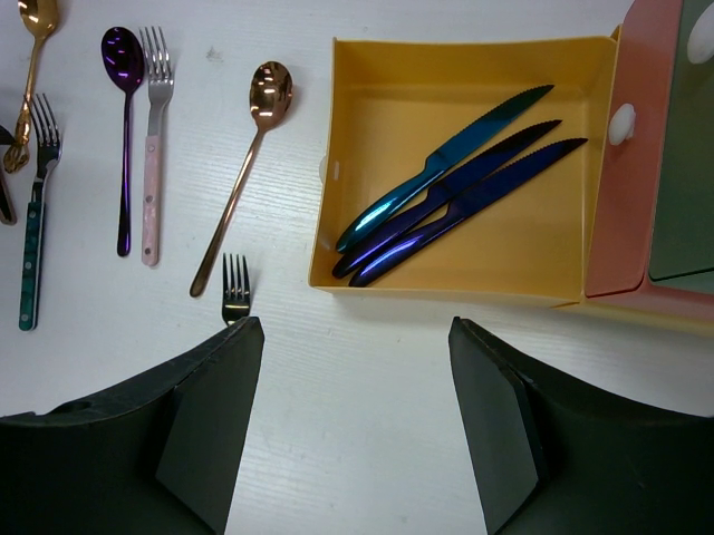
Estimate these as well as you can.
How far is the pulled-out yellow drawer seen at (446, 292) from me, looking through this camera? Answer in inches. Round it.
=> 13
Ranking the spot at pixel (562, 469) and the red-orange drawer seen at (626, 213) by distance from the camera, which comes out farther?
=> red-orange drawer seen at (626, 213)
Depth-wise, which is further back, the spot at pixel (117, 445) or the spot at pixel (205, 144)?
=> spot at pixel (205, 144)
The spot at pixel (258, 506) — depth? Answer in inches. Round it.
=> 13
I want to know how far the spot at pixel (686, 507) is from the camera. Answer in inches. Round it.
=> 2
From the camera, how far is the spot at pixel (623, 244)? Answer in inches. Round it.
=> 8
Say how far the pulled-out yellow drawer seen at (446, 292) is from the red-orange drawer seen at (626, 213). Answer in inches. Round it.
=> 5
